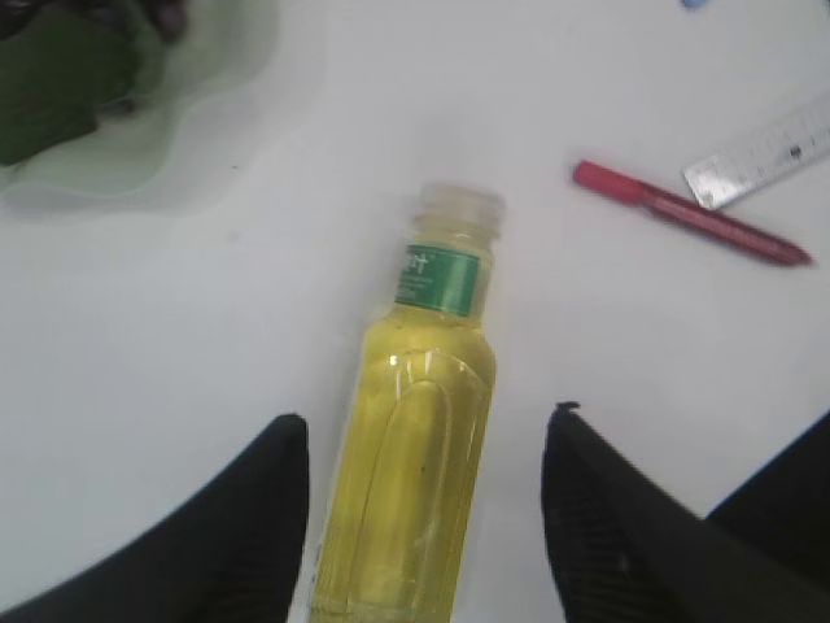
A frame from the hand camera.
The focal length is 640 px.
**Question:** Along the tool's pointing axis, how far past the tip is the bottle at (415,453)? Answer in a sentence.
**Answer:** Measured along the approach axis, the fingertips are short of the bottle at (415,453) by 12.4 cm.

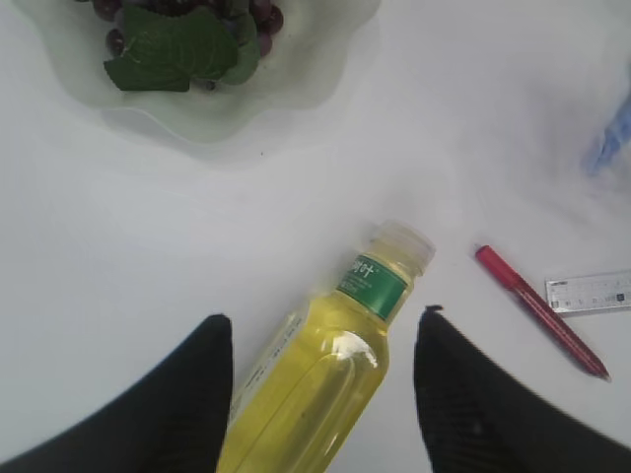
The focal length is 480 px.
**Question:** Along the tool's pointing axis, how far past the tip is the yellow bottle at (315,374)? Answer in a sentence.
**Answer:** Measured along the approach axis, the fingertips are short of the yellow bottle at (315,374) by 12.8 cm.

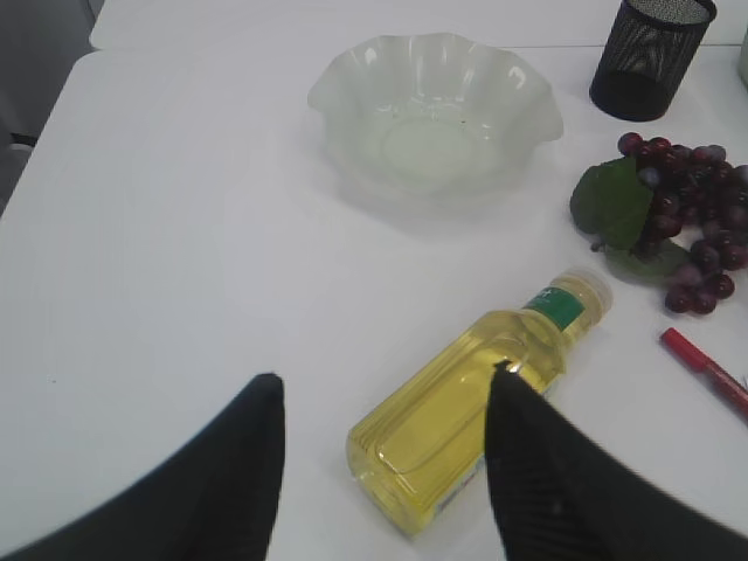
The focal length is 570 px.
**Question:** Along the tool's pointing axis, how far past the tip is the bottle at (468,409)? Answer in a sentence.
**Answer:** Measured along the approach axis, the fingertips are short of the bottle at (468,409) by 17.4 cm.

